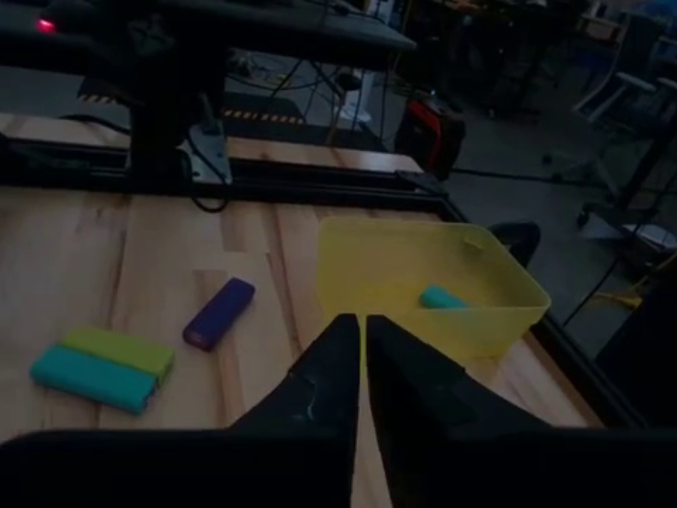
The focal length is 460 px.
Query: Checking: how far is the surface at x=629, y=226 from my camera right now, in centimeters? Tell me briefly.
Result: The camera is 265.9 cm from the surface at x=629, y=226.
Query: Depth estimate for the surface at x=349, y=189, please. Give it in centimeters. Tell me briefly.
Result: It's 58.4 cm away.
Query: Need depth of the surface at x=405, y=377 from the camera. Give it in centimeters. Tell me briefly.
Result: 7.3 cm or so.
Query: How far back from the lens is the surface at x=154, y=232, in centimeters? Tell me briefly.
Result: About 44.8 cm from the camera.
Query: i need the depth for the surface at x=375, y=141
Give it in centimeters. Tell me briefly.
Result: Its depth is about 286.1 cm.
Query: Estimate the camera's range to the surface at x=639, y=439. Give it in centimeters. Tell me briefly.
Result: Looks like 3.6 cm.
Query: How far from the surface at x=375, y=141 is the surface at x=639, y=439, in centimeters? Tell me briefly.
Result: Close to 291.9 cm.
